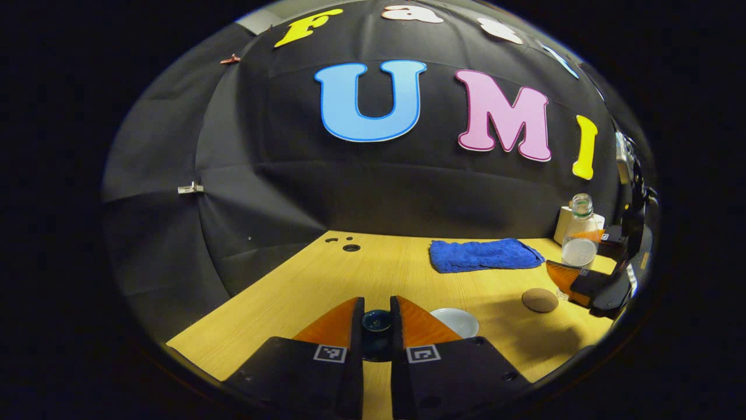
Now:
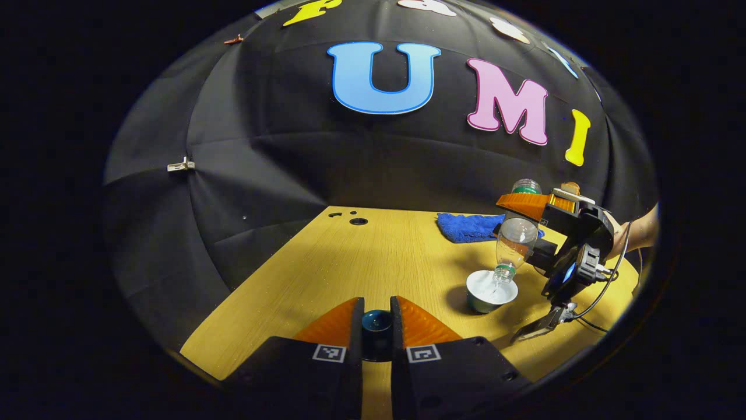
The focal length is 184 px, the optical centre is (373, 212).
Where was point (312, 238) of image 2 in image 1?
[304, 262]
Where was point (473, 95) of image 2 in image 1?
[464, 113]
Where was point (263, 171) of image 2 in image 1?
[266, 196]
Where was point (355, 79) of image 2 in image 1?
[341, 106]
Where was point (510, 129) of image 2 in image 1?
[508, 147]
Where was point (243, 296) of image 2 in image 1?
[235, 308]
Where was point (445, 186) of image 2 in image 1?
[440, 212]
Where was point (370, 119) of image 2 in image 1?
[359, 147]
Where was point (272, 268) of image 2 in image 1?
[263, 287]
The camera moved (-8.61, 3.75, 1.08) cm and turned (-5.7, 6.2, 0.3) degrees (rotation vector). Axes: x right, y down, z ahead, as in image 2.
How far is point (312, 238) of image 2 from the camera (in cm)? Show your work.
Same point in image 1: (304, 262)
Lens distortion: too large to triangulate
Depth by eye: about 45.0 cm
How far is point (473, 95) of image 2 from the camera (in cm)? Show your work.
Same point in image 1: (464, 113)
Lens distortion: too large to triangulate
Depth by eye: about 38.8 cm
